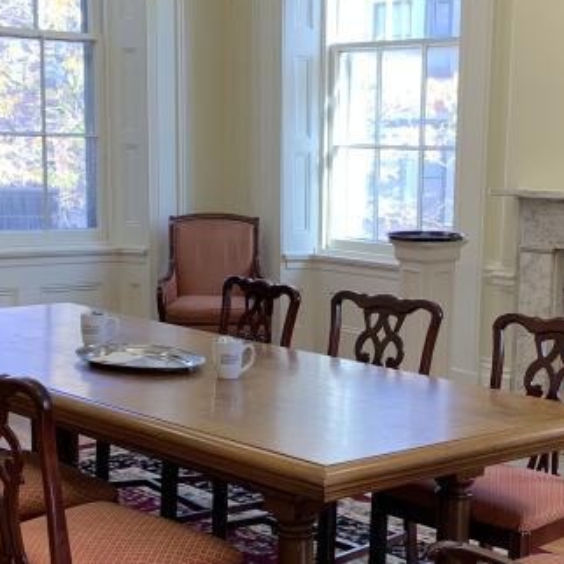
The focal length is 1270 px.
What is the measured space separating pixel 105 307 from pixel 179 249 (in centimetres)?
61

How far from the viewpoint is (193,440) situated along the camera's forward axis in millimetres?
2729

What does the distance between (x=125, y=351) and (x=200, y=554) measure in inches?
40.7

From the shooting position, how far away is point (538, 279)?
562 cm

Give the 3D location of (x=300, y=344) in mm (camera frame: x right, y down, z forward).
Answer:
(107, 359, 7278)

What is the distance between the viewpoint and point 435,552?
2.33 m

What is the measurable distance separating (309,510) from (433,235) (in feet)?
8.24

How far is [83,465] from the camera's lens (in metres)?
5.13

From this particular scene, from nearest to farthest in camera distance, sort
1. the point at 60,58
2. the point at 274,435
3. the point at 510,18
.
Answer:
the point at 274,435 → the point at 510,18 → the point at 60,58

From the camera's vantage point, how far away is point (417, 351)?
5.34 m

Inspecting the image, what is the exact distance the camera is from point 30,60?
270 inches

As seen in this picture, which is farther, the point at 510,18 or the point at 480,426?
the point at 510,18

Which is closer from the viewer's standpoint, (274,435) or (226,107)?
(274,435)

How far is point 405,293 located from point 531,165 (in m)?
1.03

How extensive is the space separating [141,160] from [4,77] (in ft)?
2.71

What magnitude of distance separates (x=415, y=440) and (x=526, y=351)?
124 inches

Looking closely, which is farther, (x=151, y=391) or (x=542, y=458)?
(x=542, y=458)

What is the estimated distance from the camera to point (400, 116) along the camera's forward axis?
6724 mm

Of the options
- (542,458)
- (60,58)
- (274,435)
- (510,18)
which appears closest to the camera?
(274,435)

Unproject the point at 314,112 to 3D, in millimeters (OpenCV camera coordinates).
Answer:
(184, -932, 7121)

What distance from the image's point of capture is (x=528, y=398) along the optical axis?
3.25 meters

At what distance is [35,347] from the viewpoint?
386 cm

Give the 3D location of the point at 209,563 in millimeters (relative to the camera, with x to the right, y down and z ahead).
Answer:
(-159, 616, 2751)
